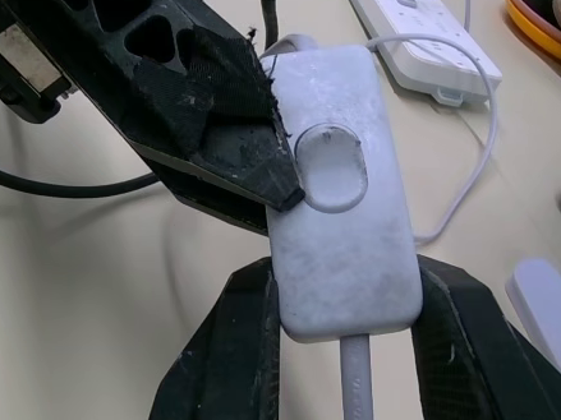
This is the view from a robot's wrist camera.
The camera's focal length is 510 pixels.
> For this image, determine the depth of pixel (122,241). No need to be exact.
21 cm from the camera.
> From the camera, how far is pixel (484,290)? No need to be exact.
About 8 cm from the camera.
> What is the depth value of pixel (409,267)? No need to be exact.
I'd say 8 cm.
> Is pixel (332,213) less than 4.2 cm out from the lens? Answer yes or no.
No
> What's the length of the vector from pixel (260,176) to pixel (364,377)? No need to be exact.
About 4 cm.
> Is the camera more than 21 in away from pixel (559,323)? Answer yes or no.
No
